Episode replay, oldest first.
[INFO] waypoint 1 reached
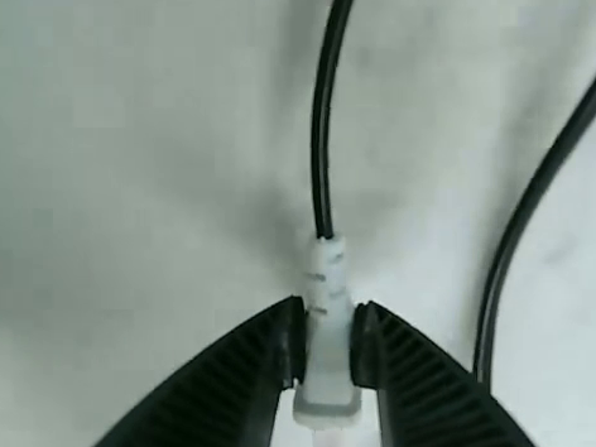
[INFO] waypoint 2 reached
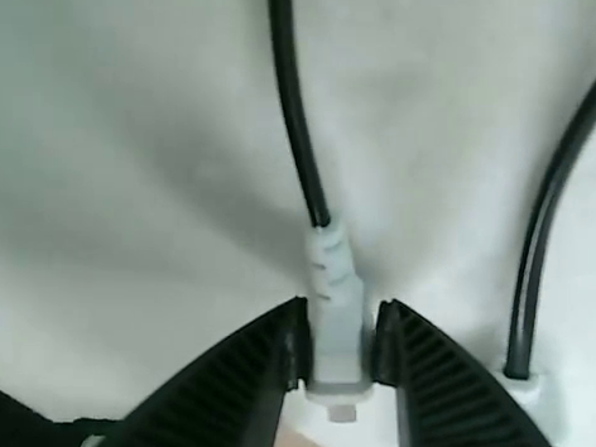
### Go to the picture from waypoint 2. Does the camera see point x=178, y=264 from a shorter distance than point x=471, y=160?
No

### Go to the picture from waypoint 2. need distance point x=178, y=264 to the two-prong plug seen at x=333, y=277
3.7 centimeters

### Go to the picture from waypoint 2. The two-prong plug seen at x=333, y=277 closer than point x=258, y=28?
No

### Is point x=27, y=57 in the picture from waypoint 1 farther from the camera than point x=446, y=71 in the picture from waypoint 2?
Yes

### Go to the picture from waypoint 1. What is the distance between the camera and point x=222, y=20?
11.3 centimeters

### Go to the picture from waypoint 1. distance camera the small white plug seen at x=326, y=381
12.6 centimeters

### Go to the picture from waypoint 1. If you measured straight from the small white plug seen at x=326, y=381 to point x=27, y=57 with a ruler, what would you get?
9.1 centimeters

